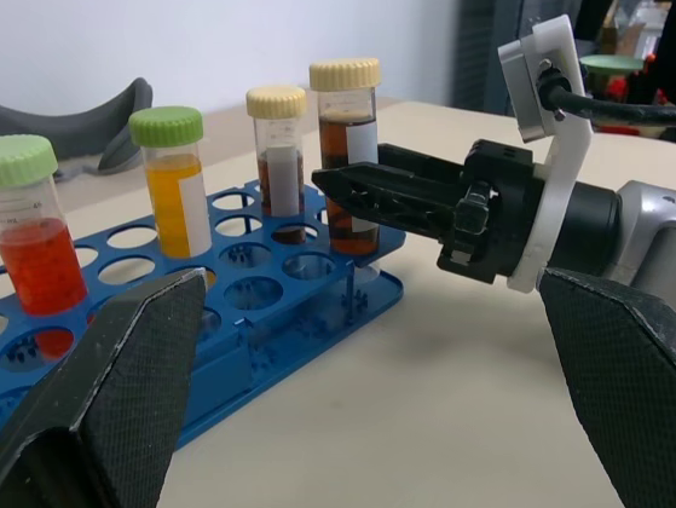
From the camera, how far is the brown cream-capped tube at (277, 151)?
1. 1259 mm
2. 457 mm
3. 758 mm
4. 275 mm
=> 4
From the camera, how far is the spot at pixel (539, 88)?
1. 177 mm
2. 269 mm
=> 1
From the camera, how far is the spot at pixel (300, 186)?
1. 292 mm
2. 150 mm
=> 1
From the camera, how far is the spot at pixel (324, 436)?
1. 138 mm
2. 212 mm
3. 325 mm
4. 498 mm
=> 2
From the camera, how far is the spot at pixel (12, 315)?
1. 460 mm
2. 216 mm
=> 2
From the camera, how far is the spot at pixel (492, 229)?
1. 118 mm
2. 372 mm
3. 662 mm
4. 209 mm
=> 4
